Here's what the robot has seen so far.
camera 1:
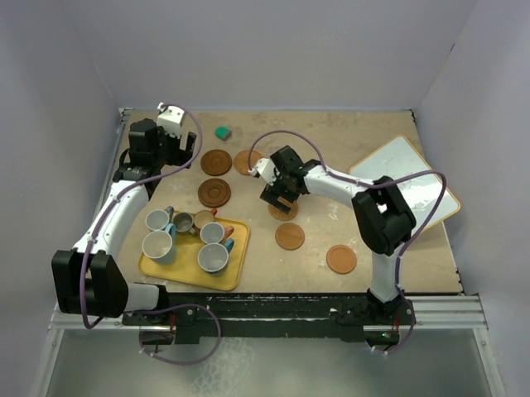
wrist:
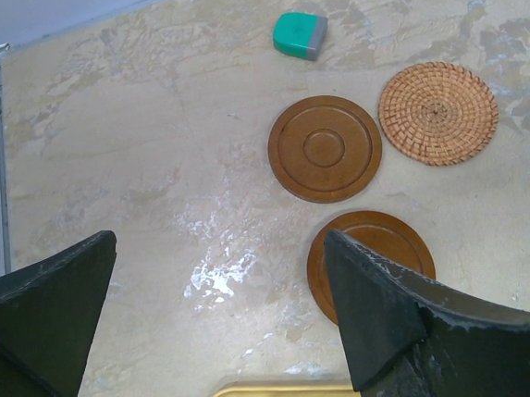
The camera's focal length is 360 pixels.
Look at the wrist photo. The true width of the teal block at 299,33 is 5.5 centimeters.
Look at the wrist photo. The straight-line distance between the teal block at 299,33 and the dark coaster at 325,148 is 12.8 centimeters.
